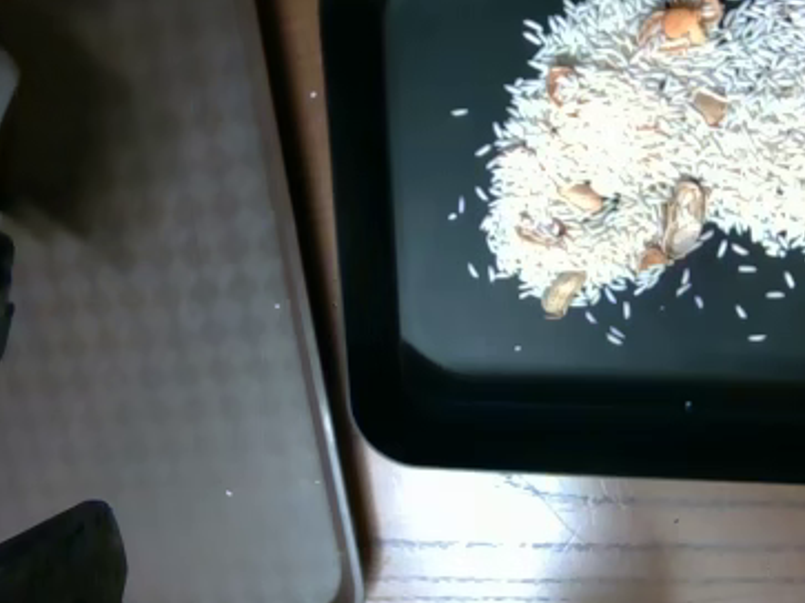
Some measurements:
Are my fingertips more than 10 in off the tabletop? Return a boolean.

False.

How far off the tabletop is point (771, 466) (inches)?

Approx. 1.0 in.

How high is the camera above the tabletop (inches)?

Approx. 10.9 in.

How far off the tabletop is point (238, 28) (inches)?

Approx. 0.0 in.

